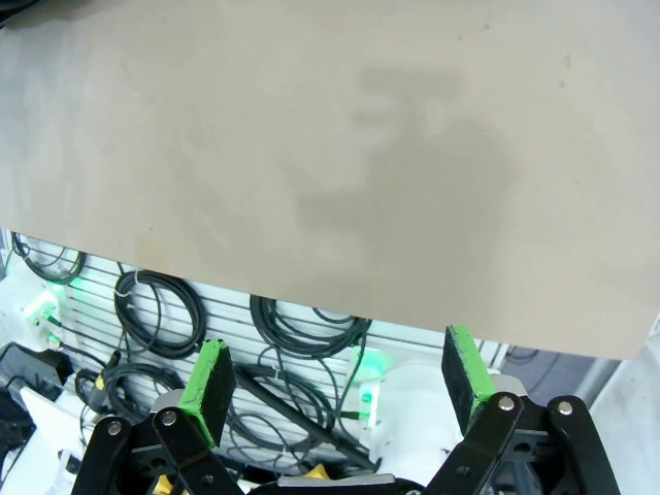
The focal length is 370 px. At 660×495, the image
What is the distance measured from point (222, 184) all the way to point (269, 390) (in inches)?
16.29

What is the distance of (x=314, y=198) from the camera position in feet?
1.098

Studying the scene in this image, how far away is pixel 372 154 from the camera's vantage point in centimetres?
31.0

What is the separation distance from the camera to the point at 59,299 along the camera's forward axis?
2.085 ft

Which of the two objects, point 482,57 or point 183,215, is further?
point 183,215

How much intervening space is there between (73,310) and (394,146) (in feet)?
2.371

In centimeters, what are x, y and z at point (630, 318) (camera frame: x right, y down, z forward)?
(34.0, 6.8, 32.3)

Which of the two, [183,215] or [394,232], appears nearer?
[394,232]

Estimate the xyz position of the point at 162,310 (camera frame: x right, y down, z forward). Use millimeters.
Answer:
(-294, 92, 604)

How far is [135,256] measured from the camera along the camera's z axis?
1.295 feet

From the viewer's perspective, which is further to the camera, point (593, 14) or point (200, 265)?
point (200, 265)

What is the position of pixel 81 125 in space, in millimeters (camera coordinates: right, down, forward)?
(-282, -150, 338)

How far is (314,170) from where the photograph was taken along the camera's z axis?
32.4cm

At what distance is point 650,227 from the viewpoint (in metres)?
0.282

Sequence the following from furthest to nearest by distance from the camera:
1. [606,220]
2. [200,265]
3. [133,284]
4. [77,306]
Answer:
[77,306] → [133,284] → [200,265] → [606,220]

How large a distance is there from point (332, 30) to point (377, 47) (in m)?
0.041

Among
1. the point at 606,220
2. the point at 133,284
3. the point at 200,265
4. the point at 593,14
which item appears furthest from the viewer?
the point at 133,284

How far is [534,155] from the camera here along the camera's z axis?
0.933 feet

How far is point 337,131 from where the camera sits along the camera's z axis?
307 millimetres

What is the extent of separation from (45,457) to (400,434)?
110.1 centimetres

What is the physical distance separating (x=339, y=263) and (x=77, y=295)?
0.594 meters

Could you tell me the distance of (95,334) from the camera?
666mm

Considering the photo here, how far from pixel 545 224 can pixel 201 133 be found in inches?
13.07
